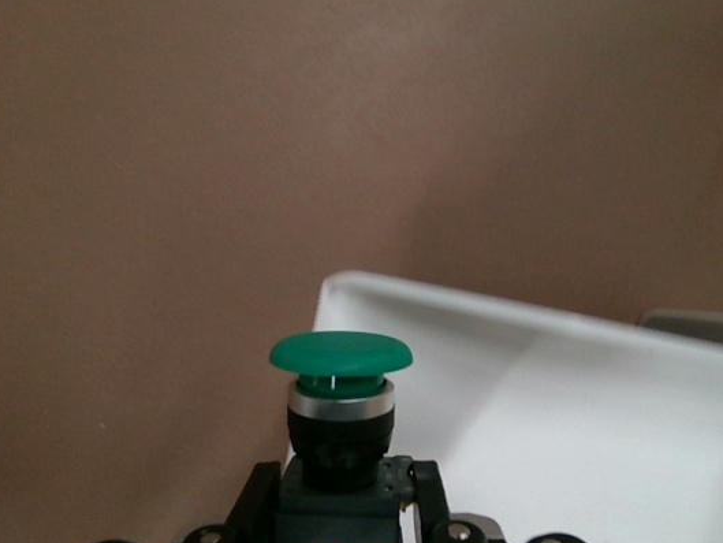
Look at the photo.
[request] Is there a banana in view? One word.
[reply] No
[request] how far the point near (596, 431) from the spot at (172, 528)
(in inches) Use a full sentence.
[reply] Taking depth into account, the point near (596, 431) and the spot at (172, 528) are 8.7 in apart.
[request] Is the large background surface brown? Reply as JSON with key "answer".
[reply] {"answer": "yes"}
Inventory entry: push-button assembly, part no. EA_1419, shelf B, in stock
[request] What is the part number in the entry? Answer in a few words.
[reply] EA_1419
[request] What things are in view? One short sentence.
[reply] A green mushroom-shaped button on a black base, a white tray-like object and a brown surface are in view.
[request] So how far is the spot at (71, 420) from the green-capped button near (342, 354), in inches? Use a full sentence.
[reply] The vector from the spot at (71, 420) to the green-capped button near (342, 354) has a length of 8.2 in.
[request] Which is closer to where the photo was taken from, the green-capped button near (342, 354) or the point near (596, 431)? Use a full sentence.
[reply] Measured from the camera, the closer of the green-capped button near (342, 354) and the point near (596, 431) is the green-capped button.
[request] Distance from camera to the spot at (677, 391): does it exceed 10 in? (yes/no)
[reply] no
